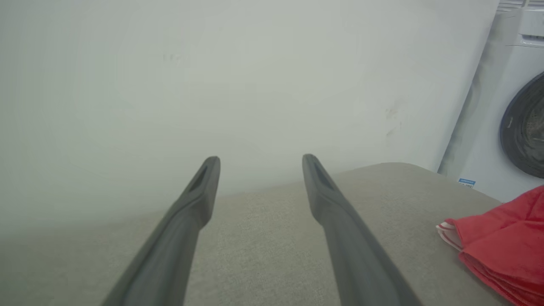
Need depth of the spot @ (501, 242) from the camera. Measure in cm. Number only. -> 25.2
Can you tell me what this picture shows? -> Two grey gripper fingers reach out over a grey-brown surface in front of a pale wall, with a red cloth and a white front-loading laundry machine on the right.
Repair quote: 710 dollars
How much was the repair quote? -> 710 dollars
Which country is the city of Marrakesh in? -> Morocco
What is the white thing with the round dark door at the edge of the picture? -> A front-loading washing machine or dryer
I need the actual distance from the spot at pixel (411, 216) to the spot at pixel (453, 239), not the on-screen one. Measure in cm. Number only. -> 6.4
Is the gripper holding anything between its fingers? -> No, nothing
